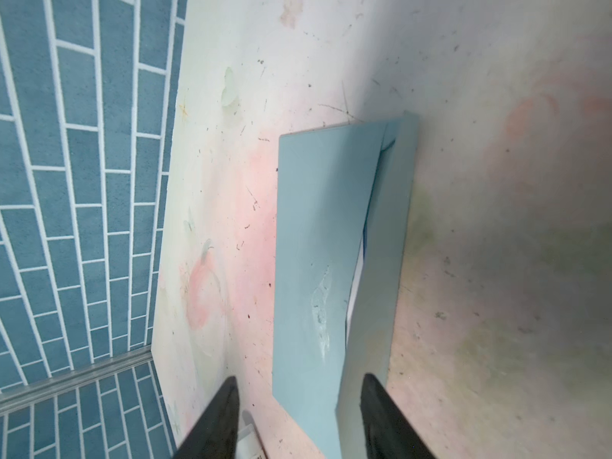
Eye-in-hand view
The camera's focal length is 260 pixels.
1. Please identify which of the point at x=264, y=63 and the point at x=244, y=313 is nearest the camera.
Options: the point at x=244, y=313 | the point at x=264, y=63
the point at x=264, y=63
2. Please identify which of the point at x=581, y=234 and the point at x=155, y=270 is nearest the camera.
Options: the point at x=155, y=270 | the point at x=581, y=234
the point at x=581, y=234
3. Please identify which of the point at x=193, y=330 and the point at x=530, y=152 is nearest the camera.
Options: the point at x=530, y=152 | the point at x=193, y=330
the point at x=530, y=152
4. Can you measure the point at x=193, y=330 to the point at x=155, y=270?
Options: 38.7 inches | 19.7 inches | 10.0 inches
10.0 inches
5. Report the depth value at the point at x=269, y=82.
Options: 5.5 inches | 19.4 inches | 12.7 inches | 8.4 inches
8.4 inches
